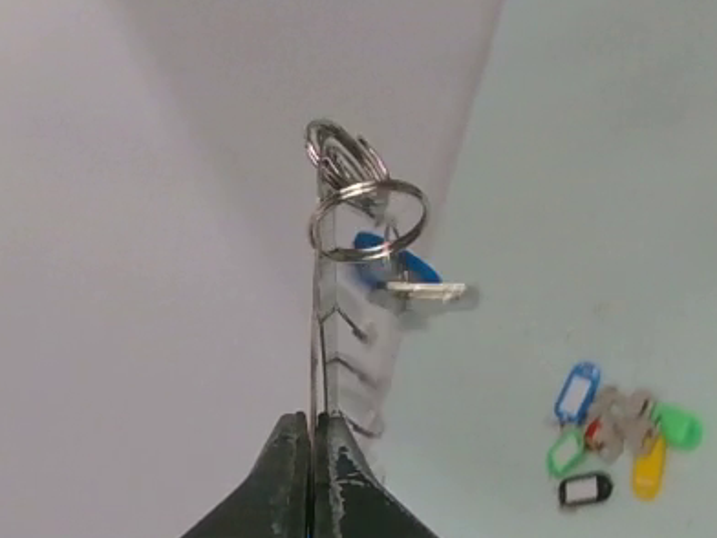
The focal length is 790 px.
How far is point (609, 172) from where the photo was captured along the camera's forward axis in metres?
0.662

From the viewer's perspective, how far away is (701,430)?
507mm

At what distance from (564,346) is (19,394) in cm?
47.7

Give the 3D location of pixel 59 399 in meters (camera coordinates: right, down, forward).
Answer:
(-0.276, 0.121, 0.705)

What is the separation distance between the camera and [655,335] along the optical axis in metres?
0.565

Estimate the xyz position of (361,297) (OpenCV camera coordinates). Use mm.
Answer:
(2, 32, 861)

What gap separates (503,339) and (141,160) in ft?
1.224

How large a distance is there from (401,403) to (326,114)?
0.308 m

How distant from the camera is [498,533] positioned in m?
0.631

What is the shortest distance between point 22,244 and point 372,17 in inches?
16.63

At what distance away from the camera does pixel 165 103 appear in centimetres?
74.8

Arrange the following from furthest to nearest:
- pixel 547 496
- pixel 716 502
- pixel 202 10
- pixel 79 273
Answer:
pixel 202 10 → pixel 79 273 → pixel 547 496 → pixel 716 502

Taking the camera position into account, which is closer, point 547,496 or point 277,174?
point 547,496

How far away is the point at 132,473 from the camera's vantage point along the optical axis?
735 mm

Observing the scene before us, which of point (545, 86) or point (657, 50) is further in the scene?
point (545, 86)

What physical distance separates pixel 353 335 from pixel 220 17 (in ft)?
1.146

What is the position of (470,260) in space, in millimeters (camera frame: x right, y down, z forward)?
(110, -7, 791)

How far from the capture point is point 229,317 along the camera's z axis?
778mm

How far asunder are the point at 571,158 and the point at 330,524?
0.662 meters

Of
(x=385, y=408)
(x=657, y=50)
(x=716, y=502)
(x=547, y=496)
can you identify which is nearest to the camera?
(x=716, y=502)

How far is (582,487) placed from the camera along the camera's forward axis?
0.569 m

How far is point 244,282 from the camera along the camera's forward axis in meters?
0.785

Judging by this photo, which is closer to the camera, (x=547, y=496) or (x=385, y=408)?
(x=547, y=496)
